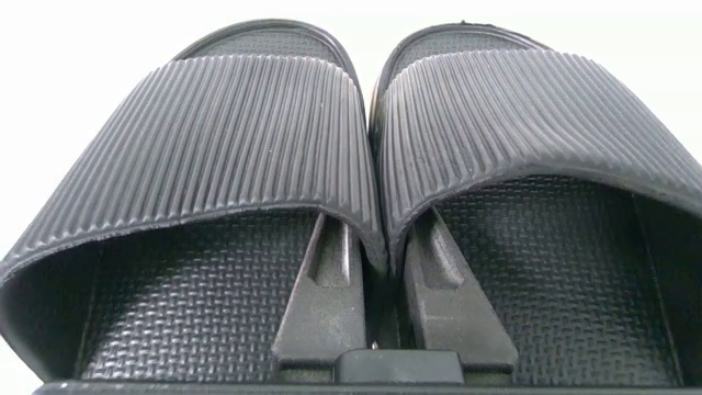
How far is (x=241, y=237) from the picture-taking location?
102 millimetres

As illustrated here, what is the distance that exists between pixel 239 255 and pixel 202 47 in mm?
79

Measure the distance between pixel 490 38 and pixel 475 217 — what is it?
75 mm

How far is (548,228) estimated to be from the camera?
4.06 inches

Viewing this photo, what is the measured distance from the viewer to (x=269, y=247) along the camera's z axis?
0.335 ft

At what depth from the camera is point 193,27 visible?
0.301m

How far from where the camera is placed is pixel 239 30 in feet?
0.442

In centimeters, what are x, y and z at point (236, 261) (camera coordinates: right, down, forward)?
(-3.1, 1.8, 9.9)

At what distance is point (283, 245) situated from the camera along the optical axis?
0.103 metres

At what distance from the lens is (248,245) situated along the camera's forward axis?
0.102m

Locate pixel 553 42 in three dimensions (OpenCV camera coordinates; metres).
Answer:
(0.178, -0.136, 0.310)

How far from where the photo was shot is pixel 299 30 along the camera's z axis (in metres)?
0.137

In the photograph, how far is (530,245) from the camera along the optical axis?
0.334 feet

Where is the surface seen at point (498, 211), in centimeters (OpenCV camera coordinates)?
(4.4, 0.4, 10.6)
